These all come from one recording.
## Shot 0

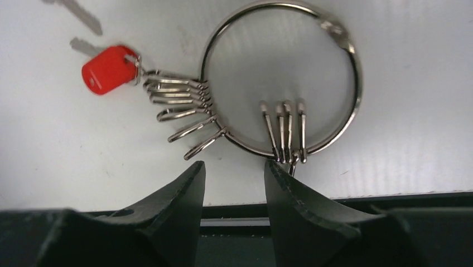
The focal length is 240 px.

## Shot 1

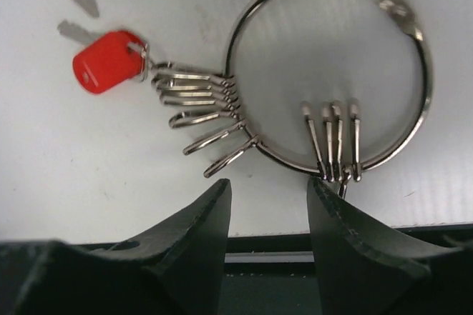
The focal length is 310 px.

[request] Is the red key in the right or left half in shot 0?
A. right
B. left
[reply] B.
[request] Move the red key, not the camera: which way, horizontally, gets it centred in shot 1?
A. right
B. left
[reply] A.
